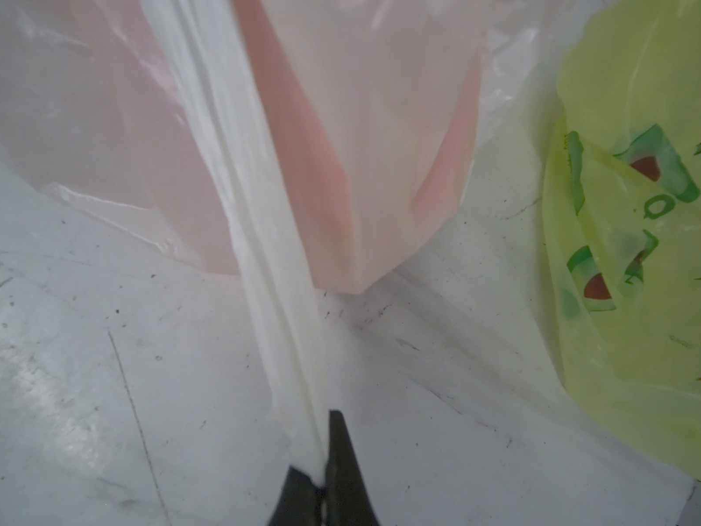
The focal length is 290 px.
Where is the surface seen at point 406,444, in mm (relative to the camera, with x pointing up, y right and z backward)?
(-91, 29, -162)

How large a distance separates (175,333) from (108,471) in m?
0.053

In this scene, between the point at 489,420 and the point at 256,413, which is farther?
the point at 489,420

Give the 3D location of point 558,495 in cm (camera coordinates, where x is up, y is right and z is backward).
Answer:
(-14.2, 13.4, -20.7)

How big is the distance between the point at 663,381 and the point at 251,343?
197mm

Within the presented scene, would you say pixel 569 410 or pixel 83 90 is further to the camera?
pixel 569 410

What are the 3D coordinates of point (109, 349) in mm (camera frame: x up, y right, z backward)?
(-32, -95, -107)

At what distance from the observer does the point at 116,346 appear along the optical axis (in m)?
0.108

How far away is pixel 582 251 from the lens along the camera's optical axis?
0.585ft

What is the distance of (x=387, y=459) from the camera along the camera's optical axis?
15.6cm

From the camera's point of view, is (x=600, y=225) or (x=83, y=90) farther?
(x=600, y=225)

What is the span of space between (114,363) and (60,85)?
0.341 ft

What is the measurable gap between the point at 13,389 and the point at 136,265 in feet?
0.186

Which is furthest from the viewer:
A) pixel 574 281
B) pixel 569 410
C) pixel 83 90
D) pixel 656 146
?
pixel 569 410

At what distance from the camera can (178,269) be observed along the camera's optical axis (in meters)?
0.119

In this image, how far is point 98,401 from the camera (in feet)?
0.343

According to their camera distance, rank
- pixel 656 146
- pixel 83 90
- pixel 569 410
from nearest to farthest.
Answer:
pixel 83 90 → pixel 656 146 → pixel 569 410

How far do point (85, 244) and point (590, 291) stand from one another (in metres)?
0.247

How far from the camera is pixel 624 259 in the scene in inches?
6.69

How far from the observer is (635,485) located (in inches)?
9.51

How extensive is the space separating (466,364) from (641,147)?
0.132 meters

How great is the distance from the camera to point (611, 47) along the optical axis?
0.159m

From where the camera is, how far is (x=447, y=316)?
17.8cm
